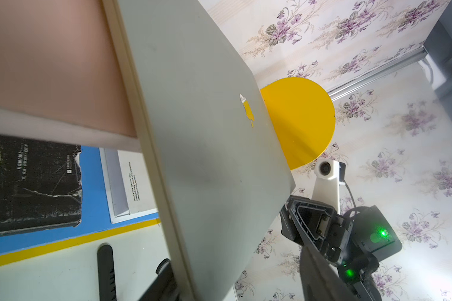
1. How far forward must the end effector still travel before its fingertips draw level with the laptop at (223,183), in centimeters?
About 3cm.
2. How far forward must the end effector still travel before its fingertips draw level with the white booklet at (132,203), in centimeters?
About 18cm.
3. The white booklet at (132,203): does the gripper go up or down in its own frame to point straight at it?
Down.
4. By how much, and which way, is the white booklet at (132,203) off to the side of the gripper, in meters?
Left 0.18m.
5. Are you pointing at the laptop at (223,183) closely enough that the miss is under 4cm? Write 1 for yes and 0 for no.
1
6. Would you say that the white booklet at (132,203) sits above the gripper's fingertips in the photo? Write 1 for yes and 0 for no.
1.
